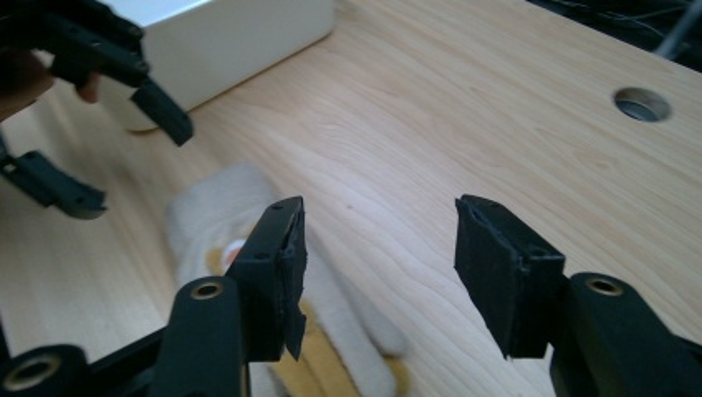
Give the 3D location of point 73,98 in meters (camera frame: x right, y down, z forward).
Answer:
(-0.276, -0.101, 0.357)

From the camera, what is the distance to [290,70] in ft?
1.237

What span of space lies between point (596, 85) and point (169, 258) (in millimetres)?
419

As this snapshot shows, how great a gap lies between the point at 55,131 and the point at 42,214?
0.096 metres

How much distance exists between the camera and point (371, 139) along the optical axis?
319 mm

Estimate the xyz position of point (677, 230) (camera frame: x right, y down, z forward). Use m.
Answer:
(0.242, 0.023, 0.263)

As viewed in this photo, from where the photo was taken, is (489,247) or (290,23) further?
(290,23)

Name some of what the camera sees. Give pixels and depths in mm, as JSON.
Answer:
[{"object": "glove", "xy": [219, 209], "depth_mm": 232}]

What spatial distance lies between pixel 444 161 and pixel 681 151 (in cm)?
20.3

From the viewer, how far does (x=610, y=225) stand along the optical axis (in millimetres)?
266

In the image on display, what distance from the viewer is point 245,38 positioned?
1.101 feet

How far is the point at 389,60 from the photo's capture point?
1.257ft

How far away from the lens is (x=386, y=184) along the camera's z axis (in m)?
0.292

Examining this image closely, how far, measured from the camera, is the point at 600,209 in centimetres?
27.5

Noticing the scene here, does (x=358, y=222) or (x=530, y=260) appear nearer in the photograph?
(x=530, y=260)

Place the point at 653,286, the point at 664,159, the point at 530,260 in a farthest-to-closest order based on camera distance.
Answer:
the point at 664,159 > the point at 653,286 > the point at 530,260

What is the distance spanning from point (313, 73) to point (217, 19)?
4.14 inches

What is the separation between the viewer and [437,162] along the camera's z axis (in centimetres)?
30.3
